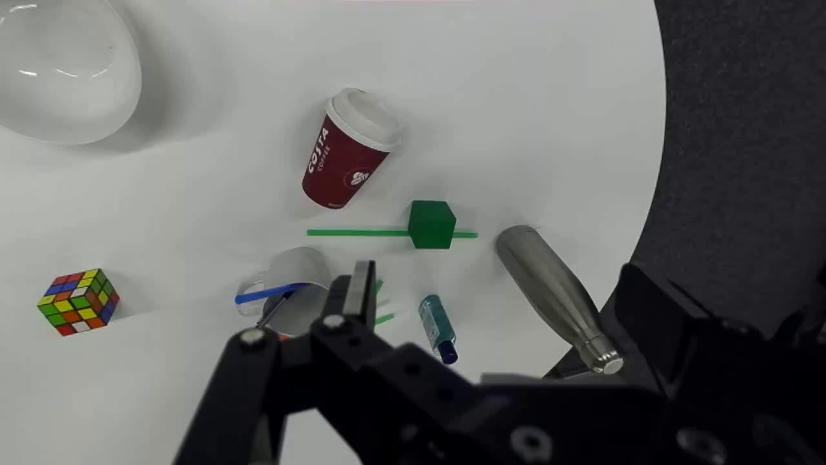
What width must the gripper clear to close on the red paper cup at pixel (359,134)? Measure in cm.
7.3
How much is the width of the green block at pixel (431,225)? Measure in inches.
2.5
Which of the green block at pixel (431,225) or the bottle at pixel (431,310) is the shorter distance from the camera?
green block
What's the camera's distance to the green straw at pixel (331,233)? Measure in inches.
23.9
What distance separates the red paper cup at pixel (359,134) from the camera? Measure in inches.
17.7
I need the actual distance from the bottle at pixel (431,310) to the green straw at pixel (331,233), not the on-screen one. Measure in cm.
20.3
